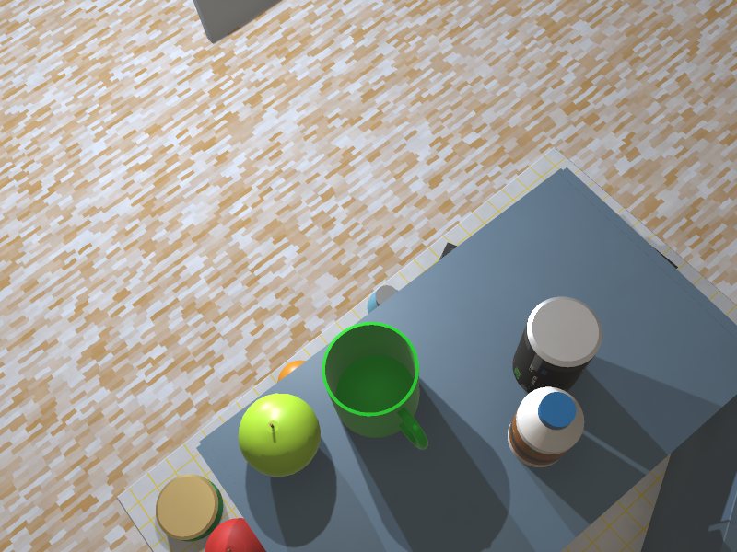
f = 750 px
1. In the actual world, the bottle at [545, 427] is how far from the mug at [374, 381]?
198 mm
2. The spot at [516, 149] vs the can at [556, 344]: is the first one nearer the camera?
no
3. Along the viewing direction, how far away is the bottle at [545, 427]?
640 mm
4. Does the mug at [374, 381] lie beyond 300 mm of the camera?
yes
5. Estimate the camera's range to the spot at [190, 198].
2176 mm
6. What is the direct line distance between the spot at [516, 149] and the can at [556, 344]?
1598 mm
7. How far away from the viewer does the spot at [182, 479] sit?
1006 mm
